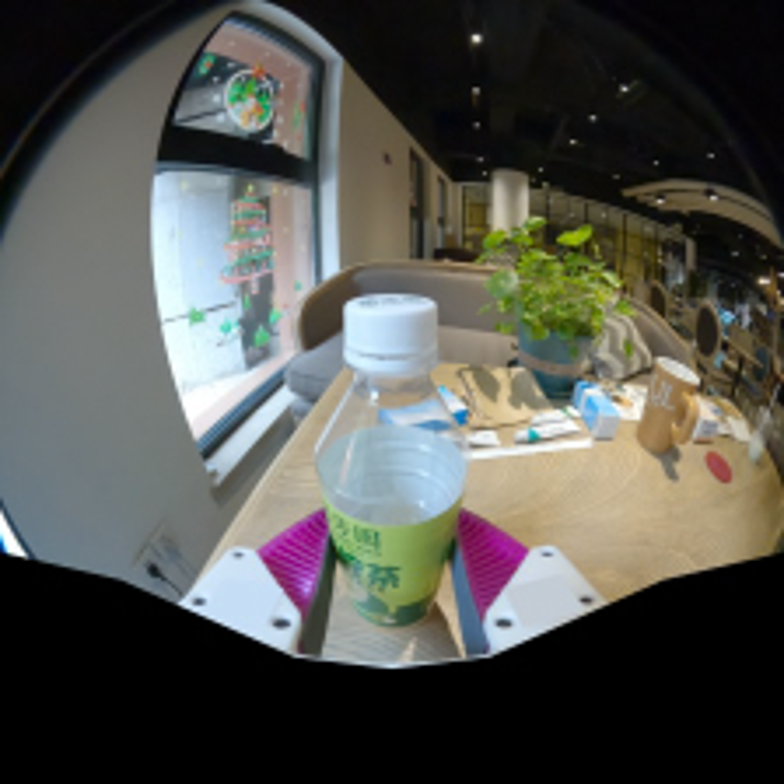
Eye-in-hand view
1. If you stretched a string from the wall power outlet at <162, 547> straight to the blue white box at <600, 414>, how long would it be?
About 997 mm.
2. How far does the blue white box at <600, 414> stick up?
About 42 mm.
